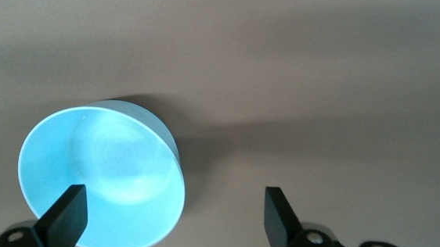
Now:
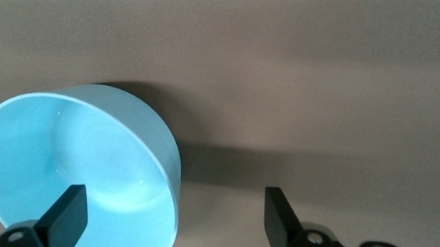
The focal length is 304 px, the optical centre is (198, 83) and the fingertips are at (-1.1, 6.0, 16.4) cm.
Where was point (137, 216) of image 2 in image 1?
[143, 205]
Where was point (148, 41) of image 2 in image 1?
[150, 62]
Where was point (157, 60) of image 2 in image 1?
[160, 76]
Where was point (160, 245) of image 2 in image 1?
[164, 226]
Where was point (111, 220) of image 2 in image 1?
[123, 211]
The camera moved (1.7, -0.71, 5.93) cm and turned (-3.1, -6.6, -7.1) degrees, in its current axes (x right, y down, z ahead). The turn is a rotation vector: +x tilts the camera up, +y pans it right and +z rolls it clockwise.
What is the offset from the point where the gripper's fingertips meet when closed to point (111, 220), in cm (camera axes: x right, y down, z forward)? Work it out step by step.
In image 1: (123, 211)
Lens distortion: small
Without the rotation = (123, 211) rotated by (3.1, 6.6, 7.1) degrees = (147, 182)
Disparity in y = 182 - 220 = -38 px
Pixels from centre = 182 - 83 = 99 px
Depth = (focal length · move down - pixels from centre · move ahead) / disparity = (304 · (-0.71) - 99 · 5.93) / (-38) = (-215.84 - 587.07) / (-38) = -802.91 / (-38) = 21.1 cm
Right of the camera ≈ -6.1 cm
Down from the camera ≈ 9.7 cm
Offset = (right, down, depth) - fingertips = (-6.1, 9.7, 21.1) - (-1.1, 6.0, 16.4) = (-5.0, 3.7, 4.7) cm
Between the fingers? no
